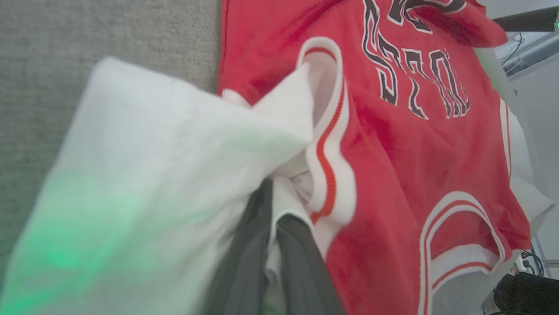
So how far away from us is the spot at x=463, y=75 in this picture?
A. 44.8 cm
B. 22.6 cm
B

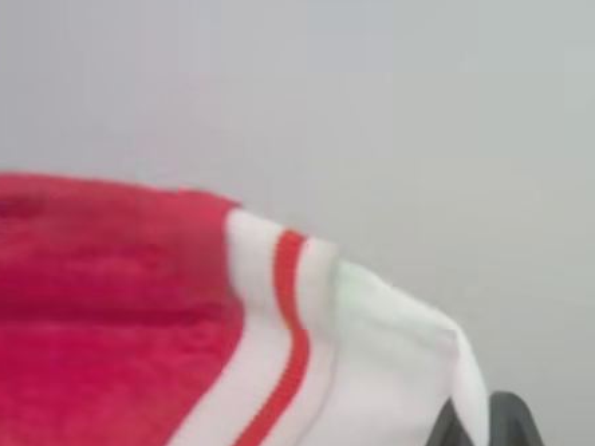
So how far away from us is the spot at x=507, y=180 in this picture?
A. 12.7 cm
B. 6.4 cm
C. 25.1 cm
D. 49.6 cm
C

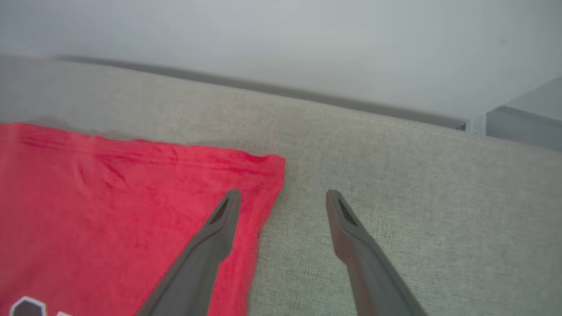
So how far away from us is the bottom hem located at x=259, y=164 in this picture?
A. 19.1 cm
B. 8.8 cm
A

